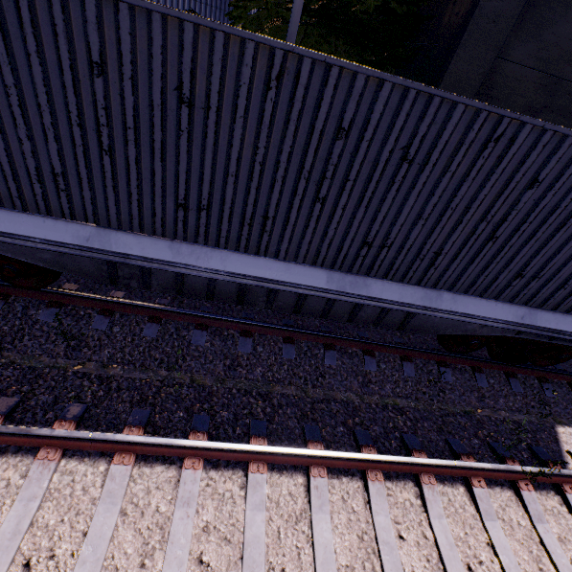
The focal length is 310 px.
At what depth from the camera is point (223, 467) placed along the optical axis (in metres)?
3.75

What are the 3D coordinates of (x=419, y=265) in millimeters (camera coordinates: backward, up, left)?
(-4560, 302, -1961)

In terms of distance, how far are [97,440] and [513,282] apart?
6043 millimetres

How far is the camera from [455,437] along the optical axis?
16.3ft

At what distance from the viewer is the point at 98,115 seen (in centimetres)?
315

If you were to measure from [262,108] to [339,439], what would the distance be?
4.35 m

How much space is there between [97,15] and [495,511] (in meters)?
7.20

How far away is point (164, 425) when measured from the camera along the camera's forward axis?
396 cm

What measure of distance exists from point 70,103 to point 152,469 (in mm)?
4070

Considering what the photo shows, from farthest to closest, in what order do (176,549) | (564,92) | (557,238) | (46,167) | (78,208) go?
(564,92) > (557,238) > (78,208) > (46,167) > (176,549)

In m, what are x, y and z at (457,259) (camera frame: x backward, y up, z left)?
(-4.48, 0.39, -2.48)

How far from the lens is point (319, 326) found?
604 centimetres

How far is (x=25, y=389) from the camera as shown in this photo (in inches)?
154

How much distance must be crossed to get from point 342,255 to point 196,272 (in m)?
2.06

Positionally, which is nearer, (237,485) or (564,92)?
(237,485)

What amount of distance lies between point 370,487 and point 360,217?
3.43 m

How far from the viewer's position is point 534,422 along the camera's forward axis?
572cm

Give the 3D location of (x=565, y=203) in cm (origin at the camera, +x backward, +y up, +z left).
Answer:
(-398, 106, -358)

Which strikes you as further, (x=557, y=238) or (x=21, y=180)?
(x=557, y=238)

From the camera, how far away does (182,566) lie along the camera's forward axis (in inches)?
117

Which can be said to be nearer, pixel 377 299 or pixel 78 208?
pixel 78 208

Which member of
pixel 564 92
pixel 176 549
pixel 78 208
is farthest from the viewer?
pixel 564 92

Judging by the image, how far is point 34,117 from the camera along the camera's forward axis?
317 cm
